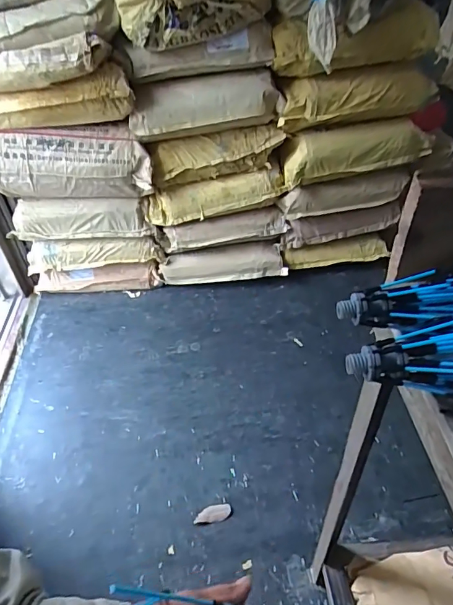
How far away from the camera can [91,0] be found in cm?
99.6

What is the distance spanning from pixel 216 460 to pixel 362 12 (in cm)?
109.2

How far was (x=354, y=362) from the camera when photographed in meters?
0.293

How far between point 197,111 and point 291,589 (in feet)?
3.634

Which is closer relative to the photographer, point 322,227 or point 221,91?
point 221,91

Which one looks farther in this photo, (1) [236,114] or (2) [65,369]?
(2) [65,369]

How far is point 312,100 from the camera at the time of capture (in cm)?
116.0

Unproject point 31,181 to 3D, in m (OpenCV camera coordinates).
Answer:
(-0.530, -0.329, 1.194)

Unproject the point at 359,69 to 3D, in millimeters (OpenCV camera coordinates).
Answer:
(345, -605, 1138)

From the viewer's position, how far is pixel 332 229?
139.3 cm

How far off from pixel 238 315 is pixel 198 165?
0.471m

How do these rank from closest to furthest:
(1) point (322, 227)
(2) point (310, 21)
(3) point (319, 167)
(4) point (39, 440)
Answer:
(2) point (310, 21) < (4) point (39, 440) < (3) point (319, 167) < (1) point (322, 227)

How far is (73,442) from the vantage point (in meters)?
1.114

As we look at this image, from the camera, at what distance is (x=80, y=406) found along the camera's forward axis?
1179 mm

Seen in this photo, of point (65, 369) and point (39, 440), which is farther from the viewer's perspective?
point (65, 369)

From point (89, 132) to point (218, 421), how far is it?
2.747 ft

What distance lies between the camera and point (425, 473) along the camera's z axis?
1017 mm

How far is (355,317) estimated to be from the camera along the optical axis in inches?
12.94

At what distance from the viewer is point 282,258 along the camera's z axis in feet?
4.751

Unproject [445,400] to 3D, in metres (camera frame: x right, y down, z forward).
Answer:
(0.143, 0.064, 0.287)

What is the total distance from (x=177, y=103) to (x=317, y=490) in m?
1.019

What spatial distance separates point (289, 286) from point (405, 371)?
121.1cm

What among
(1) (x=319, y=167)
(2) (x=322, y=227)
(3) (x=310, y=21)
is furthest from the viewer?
(2) (x=322, y=227)
